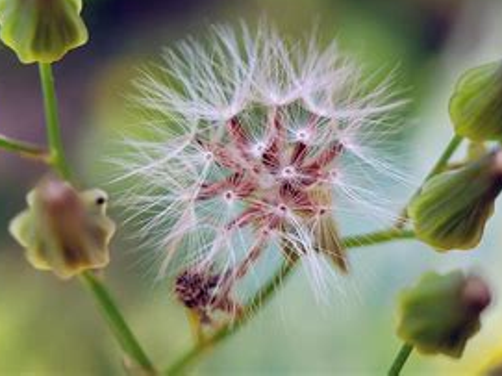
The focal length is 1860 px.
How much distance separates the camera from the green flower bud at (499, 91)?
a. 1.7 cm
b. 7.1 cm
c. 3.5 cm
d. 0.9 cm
b

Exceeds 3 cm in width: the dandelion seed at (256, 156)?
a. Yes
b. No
b

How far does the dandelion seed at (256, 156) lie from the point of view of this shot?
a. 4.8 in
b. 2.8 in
b

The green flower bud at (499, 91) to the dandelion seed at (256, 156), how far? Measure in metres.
0.010 m.

